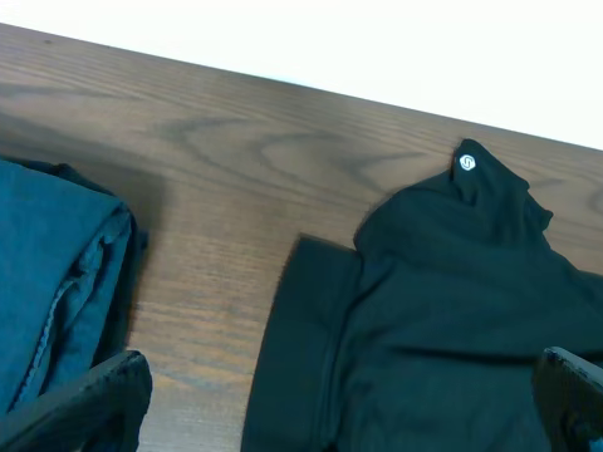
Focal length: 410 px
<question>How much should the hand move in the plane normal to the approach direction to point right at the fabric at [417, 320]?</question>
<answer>It's 7.6 cm right and 20.4 cm down in the gripper's frame.</answer>
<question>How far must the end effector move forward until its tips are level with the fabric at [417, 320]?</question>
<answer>Something like 26.9 cm.</answer>
